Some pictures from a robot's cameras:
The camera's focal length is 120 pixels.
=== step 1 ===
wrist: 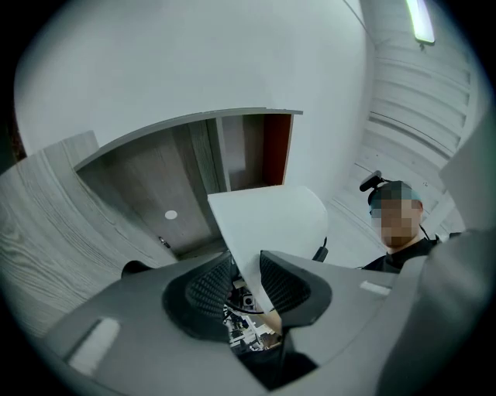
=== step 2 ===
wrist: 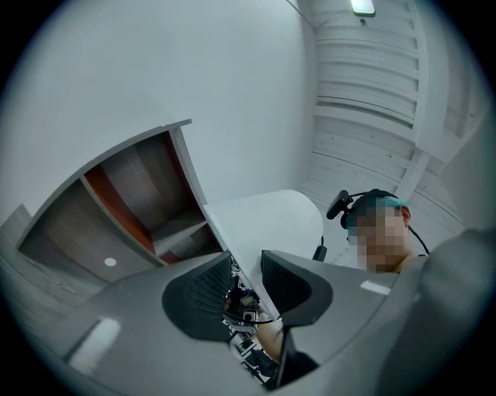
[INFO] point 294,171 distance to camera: 119.9 cm
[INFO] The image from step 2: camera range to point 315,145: 136.1 cm
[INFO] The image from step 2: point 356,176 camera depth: 117.3 cm
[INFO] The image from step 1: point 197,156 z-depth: 34.3 cm
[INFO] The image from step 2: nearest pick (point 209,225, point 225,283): Point 225,283
